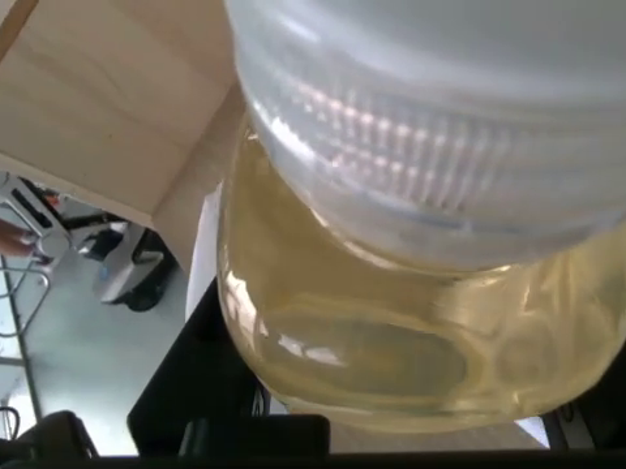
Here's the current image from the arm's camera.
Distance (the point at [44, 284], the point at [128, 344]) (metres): 1.1
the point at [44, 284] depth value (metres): 2.8
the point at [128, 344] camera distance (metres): 2.0
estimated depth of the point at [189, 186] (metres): 0.7
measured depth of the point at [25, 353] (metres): 2.6
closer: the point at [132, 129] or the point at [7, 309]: point at [132, 129]
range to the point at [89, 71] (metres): 0.6
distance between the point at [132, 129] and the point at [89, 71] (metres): 0.1
